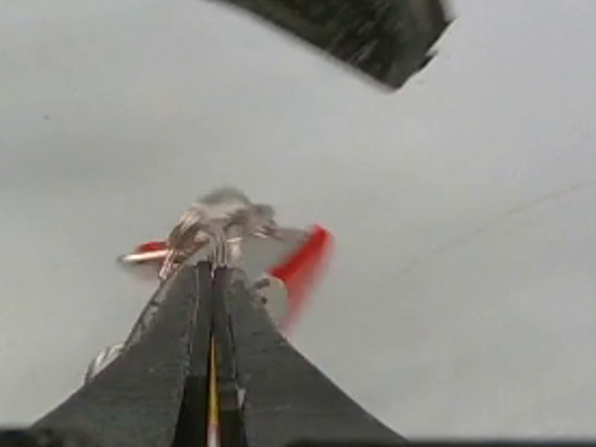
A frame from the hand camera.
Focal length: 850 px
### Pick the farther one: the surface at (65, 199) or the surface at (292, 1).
The surface at (65, 199).

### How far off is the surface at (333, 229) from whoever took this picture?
Around 39.7 centimetres.

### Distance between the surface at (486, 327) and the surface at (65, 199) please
Around 19.6 centimetres.

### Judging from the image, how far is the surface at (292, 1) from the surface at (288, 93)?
Around 31.4 centimetres.

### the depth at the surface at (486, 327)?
Around 38.7 centimetres.

